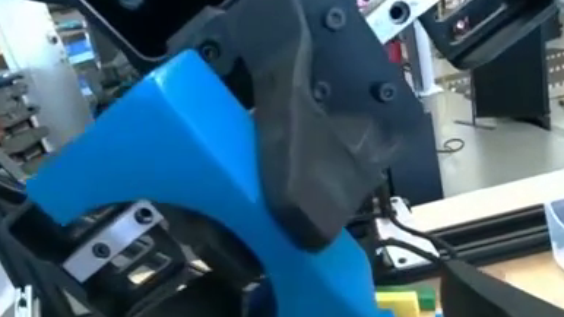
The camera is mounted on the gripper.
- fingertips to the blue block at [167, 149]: 0.031 metres left, 0.038 metres up and 0.023 metres back
